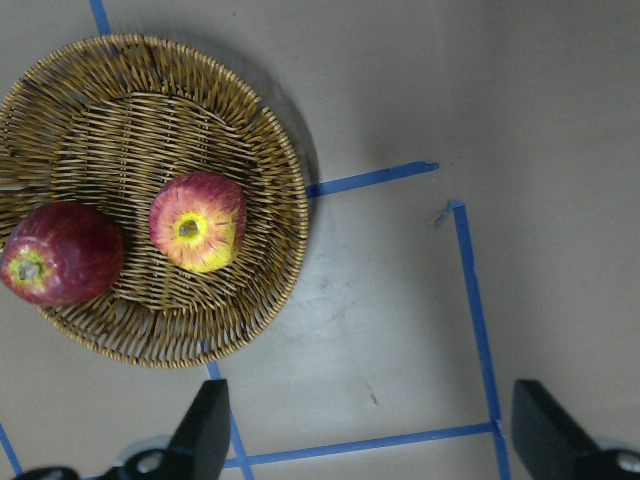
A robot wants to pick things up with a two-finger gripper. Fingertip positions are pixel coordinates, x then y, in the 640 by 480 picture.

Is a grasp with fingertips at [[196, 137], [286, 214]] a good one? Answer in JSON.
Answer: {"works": false, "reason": "slips"}

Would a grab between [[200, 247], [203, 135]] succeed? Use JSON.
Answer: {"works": false, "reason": "finger_hits_object"}

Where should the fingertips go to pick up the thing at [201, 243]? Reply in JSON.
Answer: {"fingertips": [[167, 167], [242, 266]]}

